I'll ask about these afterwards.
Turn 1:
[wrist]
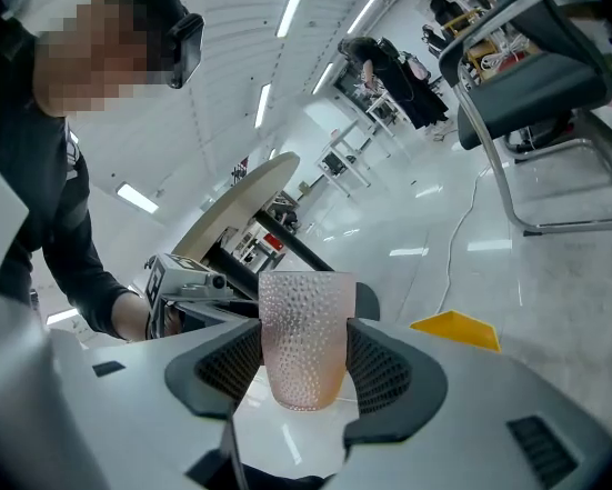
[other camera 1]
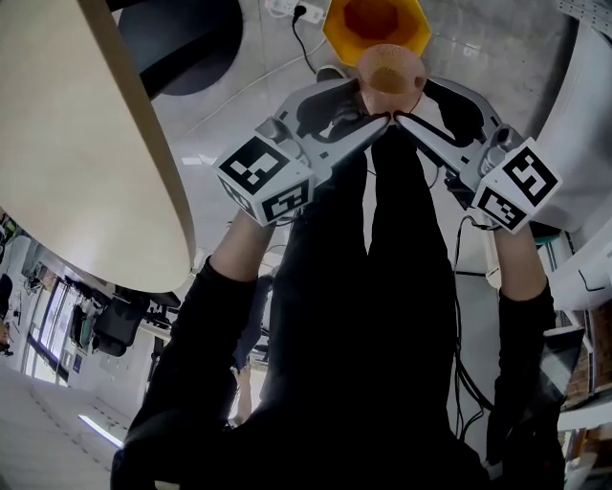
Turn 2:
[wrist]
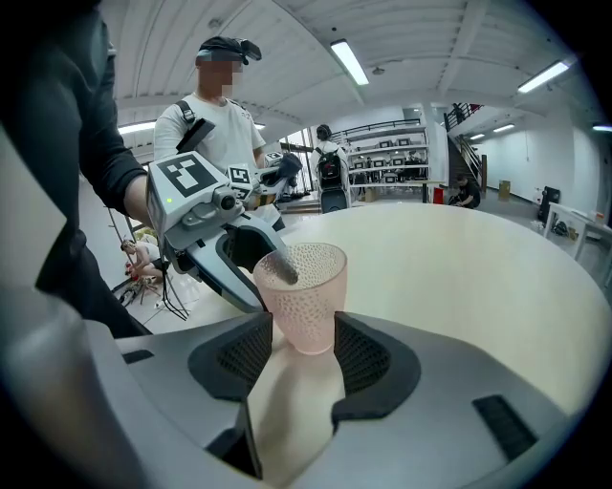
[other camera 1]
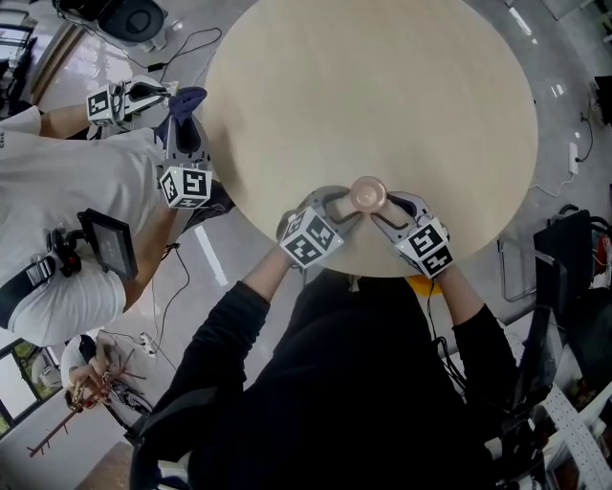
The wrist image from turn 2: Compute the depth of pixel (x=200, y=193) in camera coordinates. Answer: Roughly 0.4 ft from the viewpoint.
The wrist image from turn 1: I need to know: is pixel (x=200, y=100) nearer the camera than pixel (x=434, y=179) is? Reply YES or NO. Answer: NO
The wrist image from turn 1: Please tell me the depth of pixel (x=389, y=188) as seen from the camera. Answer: That's 5.6 ft.
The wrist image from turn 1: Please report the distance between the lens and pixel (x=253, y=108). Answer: Around 12.0 ft.
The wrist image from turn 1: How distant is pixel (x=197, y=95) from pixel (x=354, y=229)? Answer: Approximately 10.4 ft.
